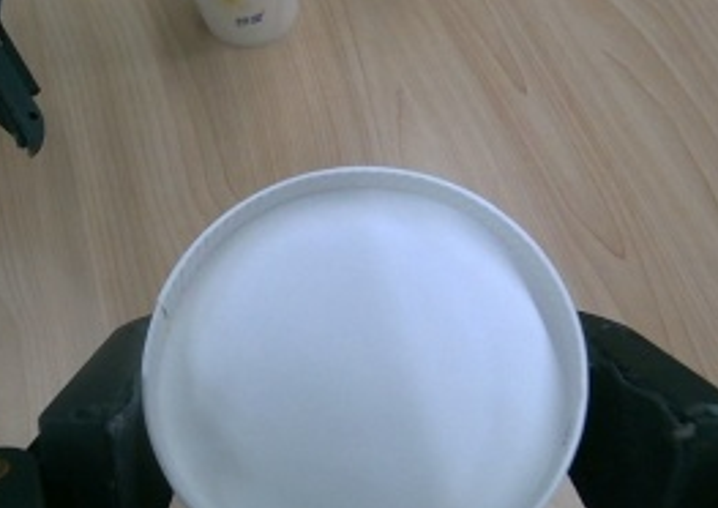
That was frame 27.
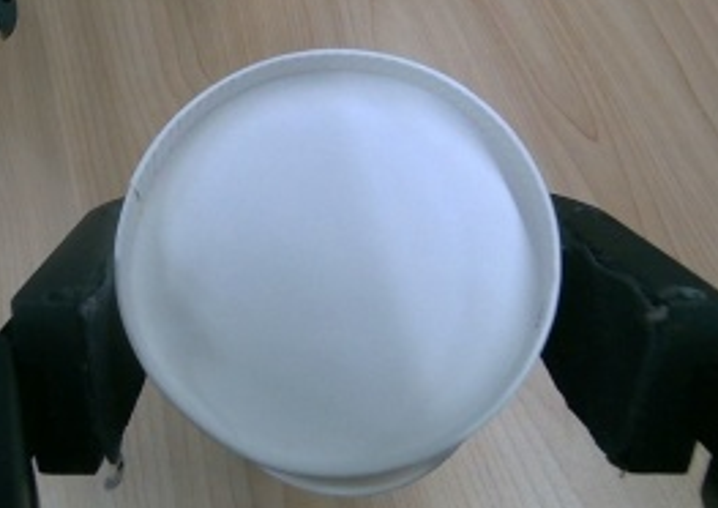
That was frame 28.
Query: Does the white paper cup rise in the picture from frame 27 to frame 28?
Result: Yes
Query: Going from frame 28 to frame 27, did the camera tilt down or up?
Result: Up
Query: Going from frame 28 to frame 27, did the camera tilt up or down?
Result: Up
